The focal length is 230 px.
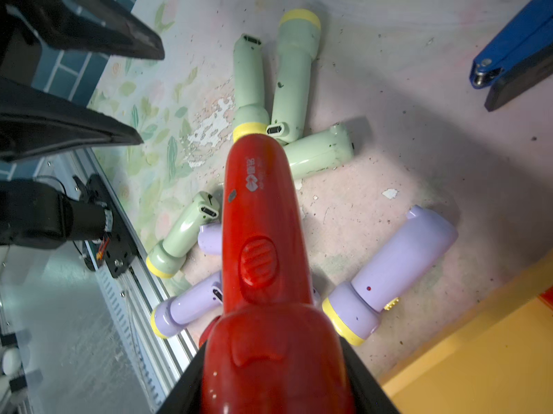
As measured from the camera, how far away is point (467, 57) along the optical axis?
0.706ft

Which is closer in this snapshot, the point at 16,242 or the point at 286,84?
the point at 286,84

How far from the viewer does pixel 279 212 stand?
89 mm

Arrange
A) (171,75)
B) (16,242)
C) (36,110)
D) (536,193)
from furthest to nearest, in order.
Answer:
(171,75) > (16,242) > (536,193) > (36,110)

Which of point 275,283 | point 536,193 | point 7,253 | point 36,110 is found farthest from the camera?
point 7,253

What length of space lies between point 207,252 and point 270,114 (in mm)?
175

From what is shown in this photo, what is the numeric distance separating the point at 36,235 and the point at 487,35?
556mm

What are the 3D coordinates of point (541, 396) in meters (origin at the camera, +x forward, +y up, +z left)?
(0.171, -0.129, -0.192)

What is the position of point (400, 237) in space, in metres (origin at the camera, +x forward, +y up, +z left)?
(0.195, -0.024, -0.102)

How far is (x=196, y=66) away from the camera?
361 millimetres

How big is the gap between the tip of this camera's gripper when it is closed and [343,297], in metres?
0.125

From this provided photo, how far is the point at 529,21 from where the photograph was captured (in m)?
0.176

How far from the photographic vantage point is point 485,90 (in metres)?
0.206

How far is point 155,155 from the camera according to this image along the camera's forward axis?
38.6 centimetres

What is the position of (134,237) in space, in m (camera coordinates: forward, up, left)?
(0.391, -0.049, 0.245)

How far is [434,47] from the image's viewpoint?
0.227m

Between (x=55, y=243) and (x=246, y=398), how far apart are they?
0.436 m

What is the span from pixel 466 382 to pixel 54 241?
51.6cm

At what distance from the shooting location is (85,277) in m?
0.448

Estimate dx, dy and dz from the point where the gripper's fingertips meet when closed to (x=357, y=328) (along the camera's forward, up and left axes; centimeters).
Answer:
(9.7, -4.0, -6.9)

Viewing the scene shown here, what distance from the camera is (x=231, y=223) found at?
89 mm

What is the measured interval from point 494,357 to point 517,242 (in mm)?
86

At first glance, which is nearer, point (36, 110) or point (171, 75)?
point (36, 110)

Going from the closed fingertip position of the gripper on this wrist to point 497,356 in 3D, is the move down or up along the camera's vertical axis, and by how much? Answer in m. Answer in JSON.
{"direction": "down", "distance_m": 0.056}

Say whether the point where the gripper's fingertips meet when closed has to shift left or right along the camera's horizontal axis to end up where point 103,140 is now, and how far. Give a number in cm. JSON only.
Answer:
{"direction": "left", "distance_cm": 8.9}

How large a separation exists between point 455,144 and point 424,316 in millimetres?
145

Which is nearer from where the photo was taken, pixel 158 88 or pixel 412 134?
pixel 412 134
